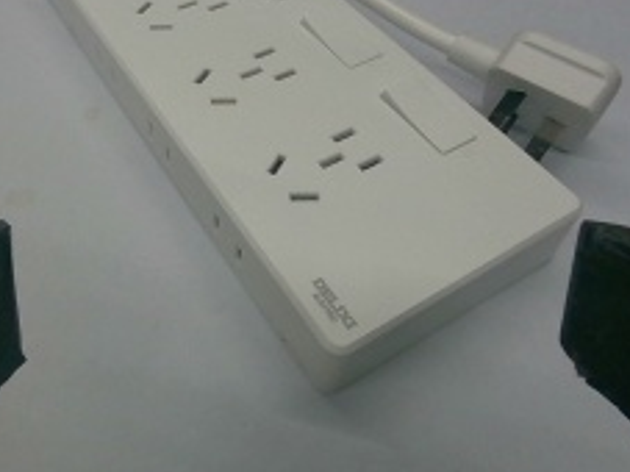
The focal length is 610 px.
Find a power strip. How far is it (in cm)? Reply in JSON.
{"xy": [378, 209], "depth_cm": 16.1}
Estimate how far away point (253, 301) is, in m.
0.171
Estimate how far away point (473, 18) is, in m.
0.252
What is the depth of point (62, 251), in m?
0.184
